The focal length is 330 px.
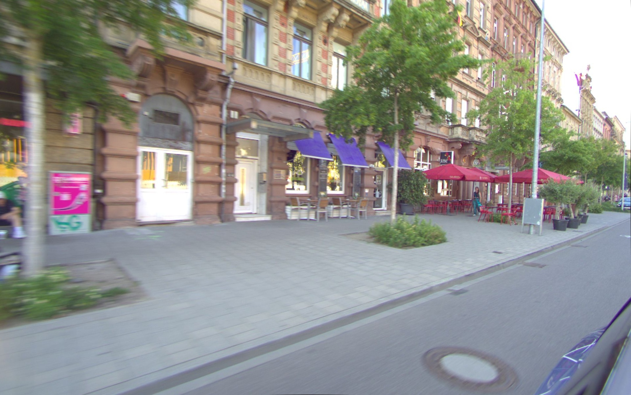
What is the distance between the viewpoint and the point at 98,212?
8.62m

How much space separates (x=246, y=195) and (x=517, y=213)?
14672 mm

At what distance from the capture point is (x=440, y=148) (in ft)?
65.2

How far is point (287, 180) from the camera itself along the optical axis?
12.6m

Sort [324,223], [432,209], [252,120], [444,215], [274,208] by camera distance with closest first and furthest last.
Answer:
[252,120] → [324,223] → [274,208] → [444,215] → [432,209]

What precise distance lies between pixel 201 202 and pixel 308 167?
508cm

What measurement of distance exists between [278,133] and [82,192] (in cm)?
618

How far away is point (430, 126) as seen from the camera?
19.0 m

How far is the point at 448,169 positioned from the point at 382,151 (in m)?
3.63

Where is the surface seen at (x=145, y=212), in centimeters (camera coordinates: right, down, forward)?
(-479, 52, 942)

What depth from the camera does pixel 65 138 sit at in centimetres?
791

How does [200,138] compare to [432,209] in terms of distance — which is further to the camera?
[432,209]

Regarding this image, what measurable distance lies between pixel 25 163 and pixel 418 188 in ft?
50.3

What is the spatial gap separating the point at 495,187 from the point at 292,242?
2528 centimetres

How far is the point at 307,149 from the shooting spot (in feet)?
40.6

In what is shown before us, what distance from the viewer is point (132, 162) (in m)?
8.90

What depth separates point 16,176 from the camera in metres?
7.94

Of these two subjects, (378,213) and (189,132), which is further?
(378,213)

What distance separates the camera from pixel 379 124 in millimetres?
9273

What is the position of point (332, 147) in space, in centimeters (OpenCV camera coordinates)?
(95, -199, 1470)

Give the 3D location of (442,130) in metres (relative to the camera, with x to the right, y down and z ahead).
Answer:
(8.05, -3.72, 20.01)

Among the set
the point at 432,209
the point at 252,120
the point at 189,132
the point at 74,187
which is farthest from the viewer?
the point at 432,209

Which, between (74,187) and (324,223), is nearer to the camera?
(74,187)
